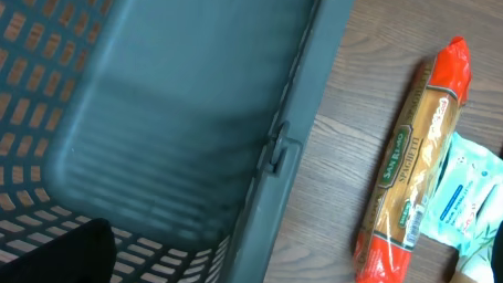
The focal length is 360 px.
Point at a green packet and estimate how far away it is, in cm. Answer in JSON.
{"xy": [474, 170], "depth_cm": 42.4}
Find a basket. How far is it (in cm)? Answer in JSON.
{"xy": [145, 27], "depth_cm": 44.2}
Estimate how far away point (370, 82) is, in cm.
46.8
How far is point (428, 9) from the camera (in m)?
0.488
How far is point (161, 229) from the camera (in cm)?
40.8
